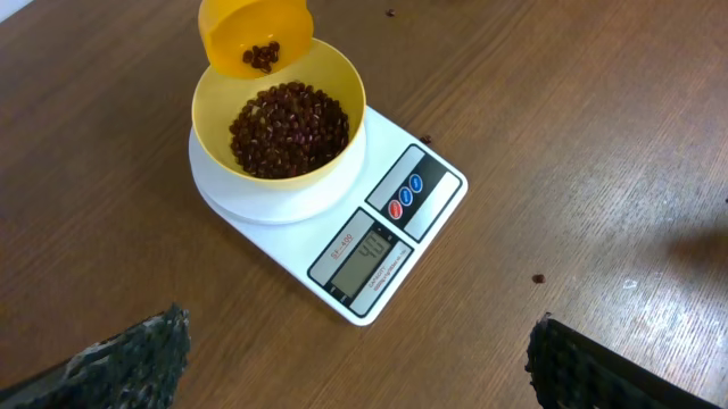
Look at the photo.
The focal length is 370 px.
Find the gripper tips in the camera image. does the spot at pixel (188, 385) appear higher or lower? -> In the camera image, the spot at pixel (188, 385) appears lower than the gripper tips.
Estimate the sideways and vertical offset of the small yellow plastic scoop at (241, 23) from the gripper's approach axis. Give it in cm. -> It's 7 cm left and 7 cm up in the gripper's frame.
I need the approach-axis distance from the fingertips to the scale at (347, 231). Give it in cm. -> 18 cm forward.
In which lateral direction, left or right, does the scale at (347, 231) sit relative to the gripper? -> That's left.
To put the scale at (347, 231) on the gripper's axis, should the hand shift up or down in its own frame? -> In the end effector's frame, the vertical direction toward the scale at (347, 231) is down.
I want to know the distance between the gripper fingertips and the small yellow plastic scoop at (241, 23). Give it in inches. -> Estimated at 7 in.
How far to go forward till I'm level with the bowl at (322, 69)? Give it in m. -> Still 0.23 m.
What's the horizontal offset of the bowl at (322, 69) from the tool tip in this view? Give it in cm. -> For the bowl at (322, 69): 3 cm left.
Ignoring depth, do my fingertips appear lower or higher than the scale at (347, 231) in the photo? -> In the photo, the fingertips appear lower than the scale at (347, 231).
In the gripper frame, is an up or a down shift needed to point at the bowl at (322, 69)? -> In the gripper's own frame, the vertical direction toward the bowl at (322, 69) is up.
